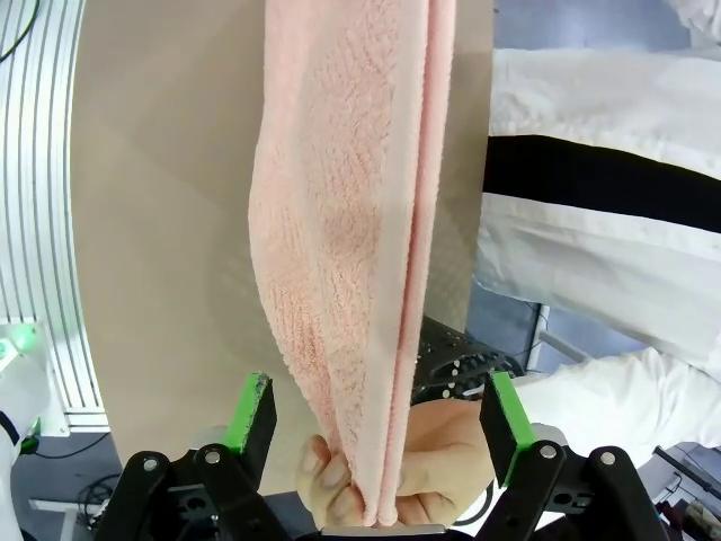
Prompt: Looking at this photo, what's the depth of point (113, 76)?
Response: It's 39.2 centimeters away.

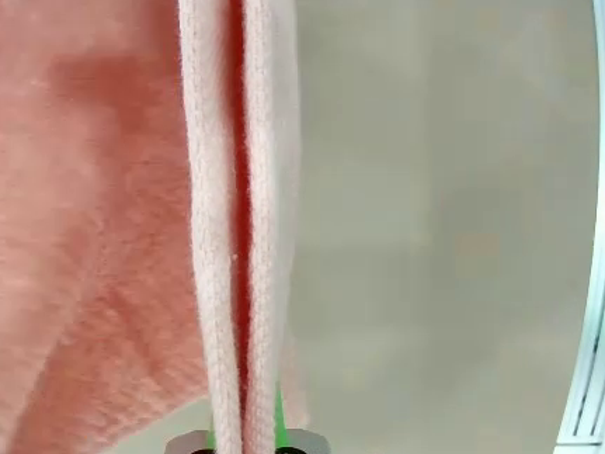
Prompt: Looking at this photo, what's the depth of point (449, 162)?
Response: It's 47.1 centimeters away.

